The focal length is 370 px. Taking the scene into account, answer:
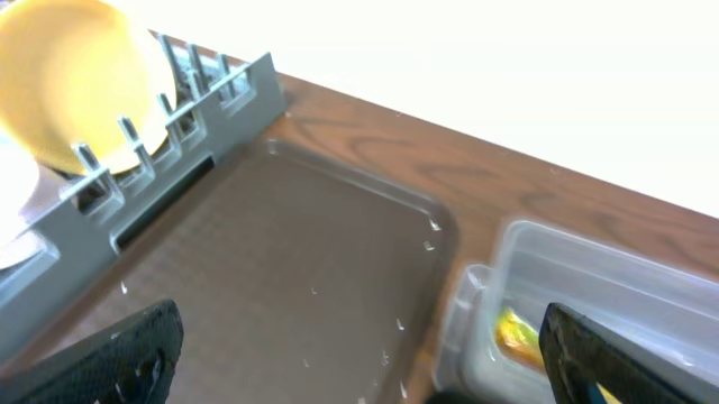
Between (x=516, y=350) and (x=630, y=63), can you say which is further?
(x=630, y=63)

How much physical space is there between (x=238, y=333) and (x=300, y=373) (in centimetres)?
6.8

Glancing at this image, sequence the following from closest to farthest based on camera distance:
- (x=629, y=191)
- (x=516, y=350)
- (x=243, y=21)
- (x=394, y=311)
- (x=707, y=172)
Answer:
(x=516, y=350) < (x=394, y=311) < (x=707, y=172) < (x=629, y=191) < (x=243, y=21)

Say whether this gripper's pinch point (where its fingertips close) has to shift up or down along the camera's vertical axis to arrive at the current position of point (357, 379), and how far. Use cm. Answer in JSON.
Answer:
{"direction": "down", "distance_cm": 12.0}

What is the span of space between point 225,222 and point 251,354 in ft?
0.502

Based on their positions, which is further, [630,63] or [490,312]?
[630,63]

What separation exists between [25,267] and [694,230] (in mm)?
704

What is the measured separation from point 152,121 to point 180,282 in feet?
0.661

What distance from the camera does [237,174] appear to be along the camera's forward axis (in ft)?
1.513

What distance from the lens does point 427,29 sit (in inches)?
18.36

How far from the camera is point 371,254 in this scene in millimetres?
397

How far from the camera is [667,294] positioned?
0.294 metres

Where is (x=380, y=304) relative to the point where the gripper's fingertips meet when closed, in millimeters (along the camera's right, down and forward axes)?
(24, 68, 265)

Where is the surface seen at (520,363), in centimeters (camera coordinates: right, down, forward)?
(13.3, 13.1, 29.2)

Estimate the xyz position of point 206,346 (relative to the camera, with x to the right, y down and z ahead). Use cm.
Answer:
(-13.5, 13.1, 32.6)

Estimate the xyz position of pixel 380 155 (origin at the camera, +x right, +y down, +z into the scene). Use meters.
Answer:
(0.033, -0.062, 0.503)

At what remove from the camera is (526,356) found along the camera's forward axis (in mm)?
293

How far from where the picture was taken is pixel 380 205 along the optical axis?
441mm

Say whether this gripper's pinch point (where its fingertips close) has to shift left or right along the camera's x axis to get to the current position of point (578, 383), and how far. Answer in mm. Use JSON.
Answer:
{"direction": "right", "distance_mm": 51}

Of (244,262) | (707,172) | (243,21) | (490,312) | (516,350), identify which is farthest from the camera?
(243,21)

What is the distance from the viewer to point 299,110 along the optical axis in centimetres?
56.0

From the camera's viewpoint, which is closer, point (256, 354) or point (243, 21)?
point (256, 354)

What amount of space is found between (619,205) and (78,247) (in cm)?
60.7

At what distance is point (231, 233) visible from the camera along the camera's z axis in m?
0.404

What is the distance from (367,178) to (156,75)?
0.285m

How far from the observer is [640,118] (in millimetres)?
420

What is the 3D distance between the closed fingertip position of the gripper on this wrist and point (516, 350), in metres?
0.254
